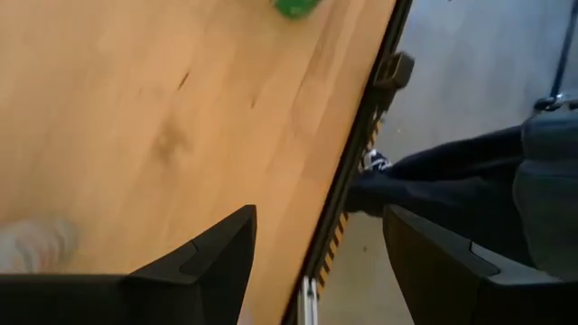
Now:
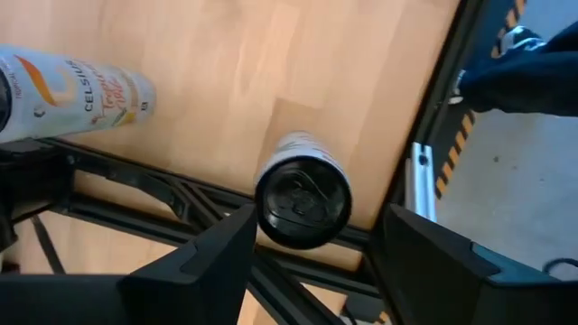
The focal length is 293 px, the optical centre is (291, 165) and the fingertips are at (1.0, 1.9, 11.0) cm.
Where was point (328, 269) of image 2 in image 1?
out of view
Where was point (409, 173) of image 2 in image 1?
[300, 304]
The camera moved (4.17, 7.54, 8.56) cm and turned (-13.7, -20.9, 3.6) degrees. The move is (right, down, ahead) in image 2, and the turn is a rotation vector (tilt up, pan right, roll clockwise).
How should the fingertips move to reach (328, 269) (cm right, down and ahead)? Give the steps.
Match in image 1: out of view, so can't triangulate
Estimated depth ≈ 32.1 cm
Right of the camera = (x − centre x) × depth / focal length = (328 − 291) × 32.1 / 293 = 4.1 cm
Down from the camera = (y − centre y) × depth / focal length = (269 − 165) × 32.1 / 293 = 11.4 cm
Offset = (right, down, depth) − fingertips = (4.1, 11.4, 32.1) − (1.0, 1.9, 11.0) = (3.1, 9.5, 21.1) cm
Between the fingers? no
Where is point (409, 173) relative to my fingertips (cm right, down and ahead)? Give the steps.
Match in image 1: (300, 304)
Lens distortion: small
Without the rotation = (300, 304) rotated by (13.7, 20.9, -3.6) degrees = (415, 229)
Disparity in y = 229 − 173 = 56 px
Pixels from centre = 229 − 165 = 64 px
Depth = (focal length × move down − pixels from centre × move ahead) / disparity = (293 × 7.54 − 64 × 8.56) / 56 = (2209.22 − 547.84) / 56 = 1661.38 / 56 = 29.7 cm
Right of the camera = (x − centre x) × depth / focal length = (409 − 291) × 29.7 / 293 = 12.0 cm
Down from the camera = (y − centre y) × depth / focal length = (173 − 165) × 29.7 / 293 = 0.8 cm
Offset = (right, down, depth) − fingertips = (12.0, 0.8, 29.7) − (1.0, 1.9, 11.0) = (11.0, -1.1, 18.7) cm
Between the fingers? no
